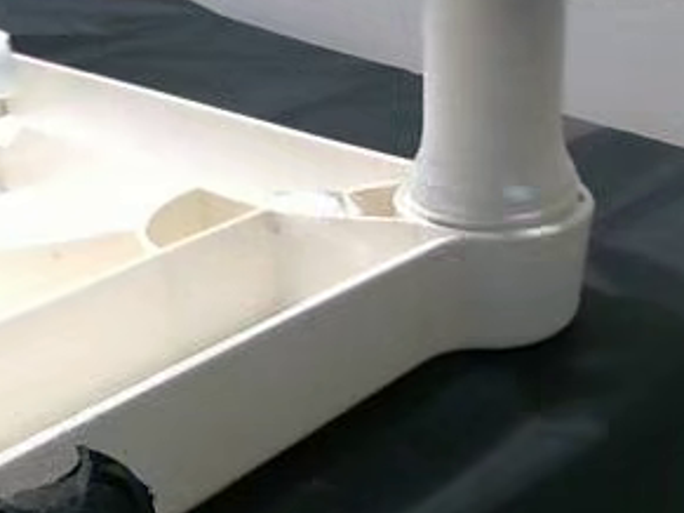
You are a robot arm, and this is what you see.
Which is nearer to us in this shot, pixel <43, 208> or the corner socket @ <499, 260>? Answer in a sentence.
The corner socket @ <499, 260> is nearer.
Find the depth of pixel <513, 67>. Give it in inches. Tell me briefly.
Looks like 10.3 in.
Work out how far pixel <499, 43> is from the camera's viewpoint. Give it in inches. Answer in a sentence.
It's about 10.1 in away.
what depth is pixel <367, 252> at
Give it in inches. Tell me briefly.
Close to 10.8 in.
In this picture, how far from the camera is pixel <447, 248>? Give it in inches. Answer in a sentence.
Its depth is about 10.4 in.
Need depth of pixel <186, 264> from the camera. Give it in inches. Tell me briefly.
Roughly 10.2 in.
